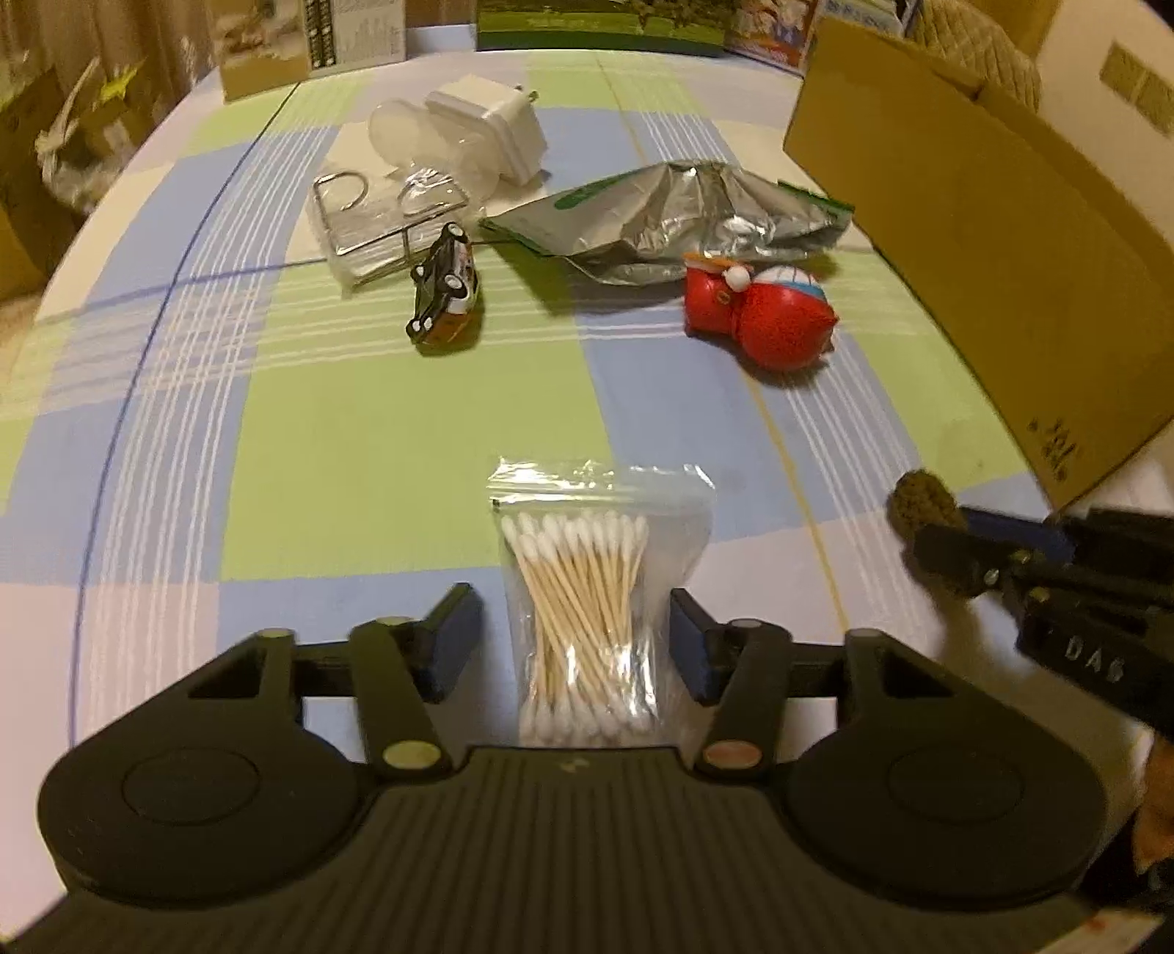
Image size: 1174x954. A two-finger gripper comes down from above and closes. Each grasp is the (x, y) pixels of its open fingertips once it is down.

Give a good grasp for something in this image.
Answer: [[656, 285], [829, 370]]

